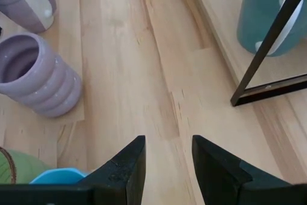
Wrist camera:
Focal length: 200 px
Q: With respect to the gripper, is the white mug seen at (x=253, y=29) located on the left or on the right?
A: right
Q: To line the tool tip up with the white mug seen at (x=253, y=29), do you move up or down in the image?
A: up
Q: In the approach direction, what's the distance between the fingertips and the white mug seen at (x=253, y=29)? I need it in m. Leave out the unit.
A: 0.161
